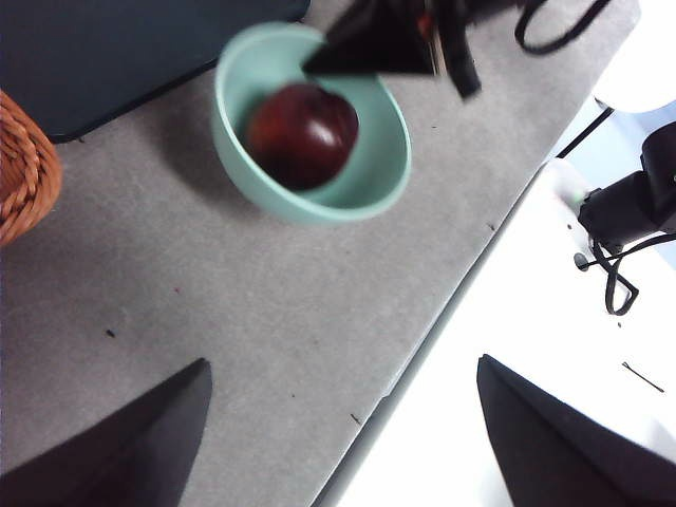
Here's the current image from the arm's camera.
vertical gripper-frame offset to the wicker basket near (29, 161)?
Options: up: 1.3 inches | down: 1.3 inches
up: 1.3 inches
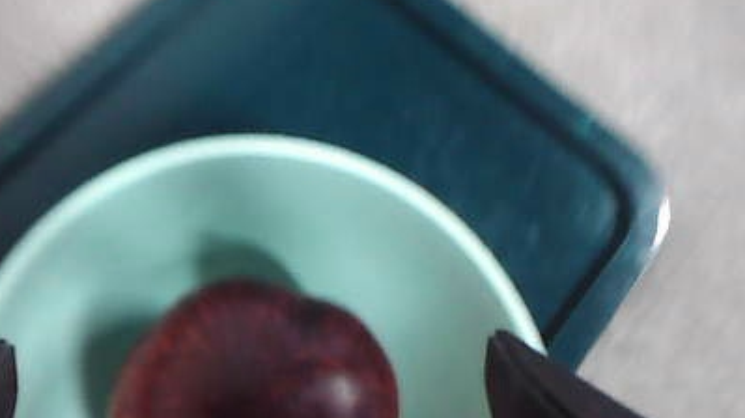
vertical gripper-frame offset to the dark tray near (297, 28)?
up: 0.6 inches
